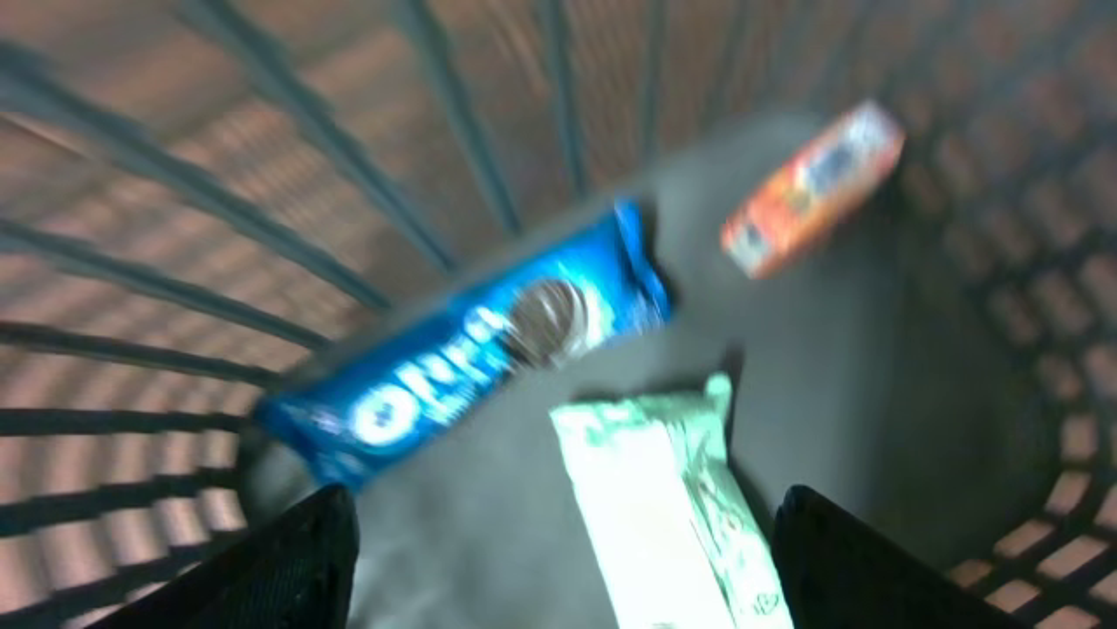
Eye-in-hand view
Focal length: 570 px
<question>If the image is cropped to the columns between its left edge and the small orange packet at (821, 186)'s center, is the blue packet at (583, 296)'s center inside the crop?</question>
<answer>yes</answer>
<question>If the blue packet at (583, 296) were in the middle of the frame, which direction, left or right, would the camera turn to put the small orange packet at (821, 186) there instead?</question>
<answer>right</answer>
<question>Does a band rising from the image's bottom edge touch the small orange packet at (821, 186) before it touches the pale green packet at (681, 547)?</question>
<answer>no</answer>
